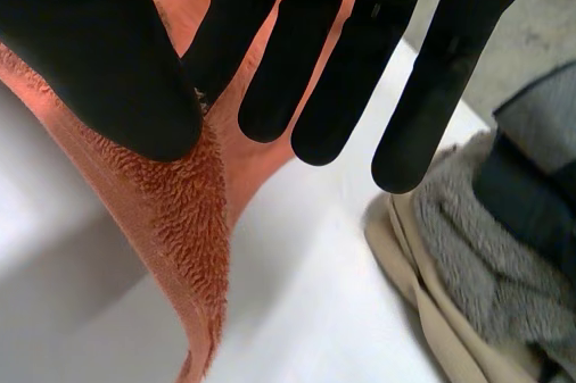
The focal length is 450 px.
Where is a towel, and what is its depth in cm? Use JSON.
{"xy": [517, 300], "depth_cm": 23.8}
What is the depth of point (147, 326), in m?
0.184
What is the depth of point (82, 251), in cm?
18.4
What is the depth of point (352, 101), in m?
0.127
